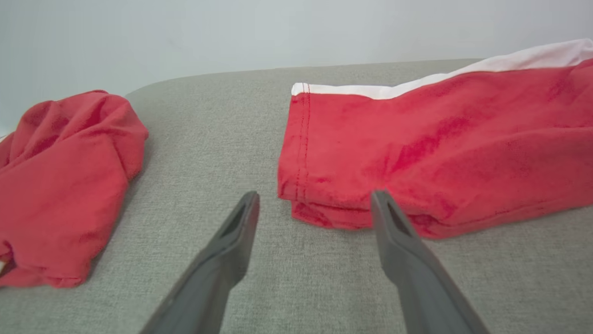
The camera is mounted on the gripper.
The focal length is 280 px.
How far away does the spot at (417, 22) sit from the point where this was shot in inches? Tell me briefly. Estimated at 21.5 inches.
Does the spot at (68, 60) appear closer to the camera than the spot at (459, 237) in this picture? no
Estimate the camera's range to the spot at (410, 123). Measure in inches. Tell me briefly. About 8.9 inches.
Tell me how far into the scene the spot at (491, 37) sits, measured from the camera. Measure in inches. Tell me briefly. I'd say 21.4 inches.
What is the depth value of the spot at (456, 128) in inches? Tell me briefly. Around 8.5 inches.
does the camera sit more than 20 inches from the spot at (499, 111) no
Could you work out the distance between the spot at (456, 128) and the spot at (491, 37) in inches? Tell me briefly. 18.9 inches
